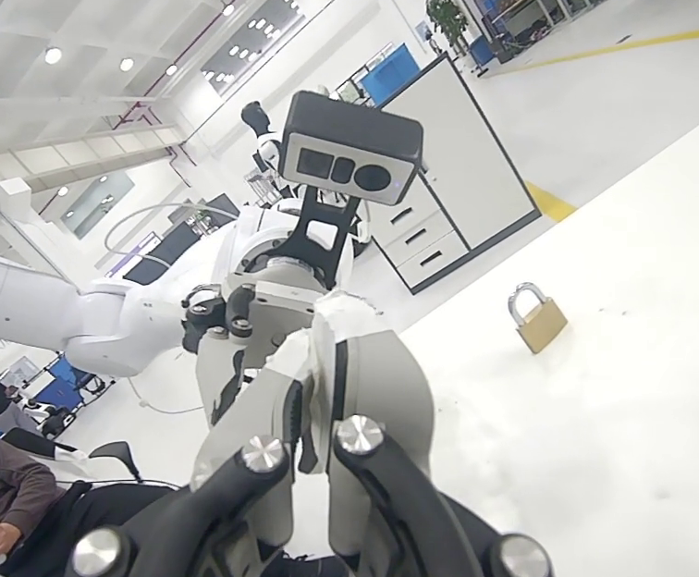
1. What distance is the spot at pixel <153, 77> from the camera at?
It's roughly 246.5 in from the lens.
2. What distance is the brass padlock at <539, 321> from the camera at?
It's roughly 17.1 in from the lens.
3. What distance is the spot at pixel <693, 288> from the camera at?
It's roughly 14.8 in from the lens.
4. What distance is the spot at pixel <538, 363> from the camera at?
It's roughly 16.6 in from the lens.
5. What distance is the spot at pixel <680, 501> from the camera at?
It's roughly 10.0 in from the lens.
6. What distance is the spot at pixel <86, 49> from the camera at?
It's roughly 208.1 in from the lens.
